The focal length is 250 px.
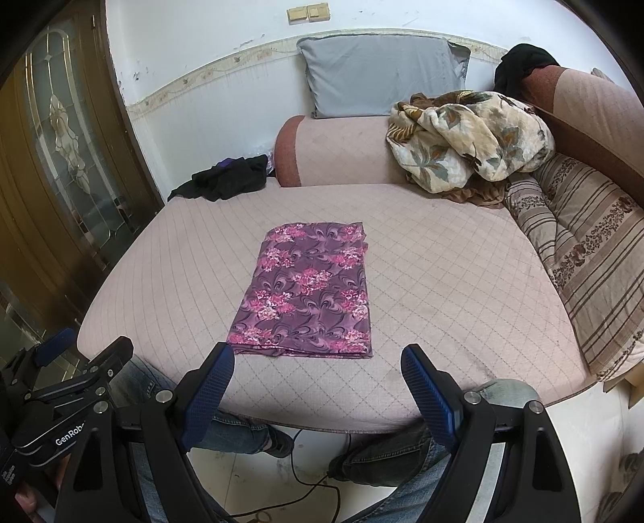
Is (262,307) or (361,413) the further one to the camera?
(262,307)

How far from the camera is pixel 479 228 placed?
0.525m

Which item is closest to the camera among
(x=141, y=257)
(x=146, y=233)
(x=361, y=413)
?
(x=361, y=413)

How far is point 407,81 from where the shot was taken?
0.640 meters

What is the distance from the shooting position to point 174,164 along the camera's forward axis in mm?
1127

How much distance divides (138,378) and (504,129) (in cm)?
98.2

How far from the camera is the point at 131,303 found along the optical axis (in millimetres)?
511

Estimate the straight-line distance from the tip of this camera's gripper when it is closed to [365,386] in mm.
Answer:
237

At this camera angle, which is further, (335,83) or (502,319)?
(335,83)

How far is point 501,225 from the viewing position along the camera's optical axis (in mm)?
520

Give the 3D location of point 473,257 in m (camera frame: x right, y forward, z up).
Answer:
(0.336, 0.461, 0.043)

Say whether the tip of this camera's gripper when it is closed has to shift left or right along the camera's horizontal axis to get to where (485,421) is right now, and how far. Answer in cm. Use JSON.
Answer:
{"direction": "right", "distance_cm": 5.3}

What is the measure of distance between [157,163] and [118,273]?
32.89 inches

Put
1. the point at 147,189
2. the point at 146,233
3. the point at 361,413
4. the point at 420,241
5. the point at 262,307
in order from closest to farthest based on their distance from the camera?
the point at 361,413 → the point at 262,307 → the point at 420,241 → the point at 146,233 → the point at 147,189

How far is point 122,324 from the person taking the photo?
46.8 cm

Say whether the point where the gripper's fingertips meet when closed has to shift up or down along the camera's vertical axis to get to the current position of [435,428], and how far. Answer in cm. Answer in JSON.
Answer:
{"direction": "down", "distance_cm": 1.9}

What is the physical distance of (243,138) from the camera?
999mm

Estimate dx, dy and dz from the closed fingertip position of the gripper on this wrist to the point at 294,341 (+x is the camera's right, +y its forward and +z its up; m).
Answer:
(-0.037, 0.230, -0.060)

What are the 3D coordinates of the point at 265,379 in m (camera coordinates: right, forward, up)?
(-0.082, 0.355, -0.159)

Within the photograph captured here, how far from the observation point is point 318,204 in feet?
2.304

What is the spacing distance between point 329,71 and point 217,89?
53.6 centimetres

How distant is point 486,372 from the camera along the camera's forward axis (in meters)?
0.292

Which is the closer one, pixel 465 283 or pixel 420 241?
pixel 465 283

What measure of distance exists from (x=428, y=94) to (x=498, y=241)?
605 mm

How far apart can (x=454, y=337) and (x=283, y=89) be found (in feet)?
3.519

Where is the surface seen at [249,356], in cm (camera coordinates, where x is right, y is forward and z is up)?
(-11.4, 38.1, -13.0)

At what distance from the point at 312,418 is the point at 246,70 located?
1215mm
